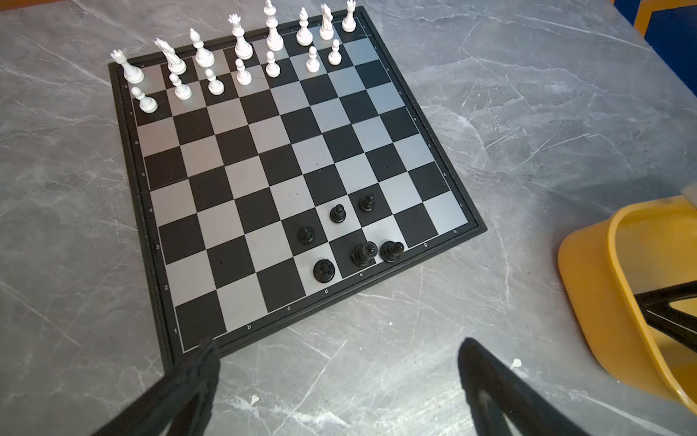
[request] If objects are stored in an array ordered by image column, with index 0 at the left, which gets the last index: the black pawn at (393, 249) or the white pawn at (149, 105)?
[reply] the black pawn
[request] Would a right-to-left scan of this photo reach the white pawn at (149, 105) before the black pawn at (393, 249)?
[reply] no
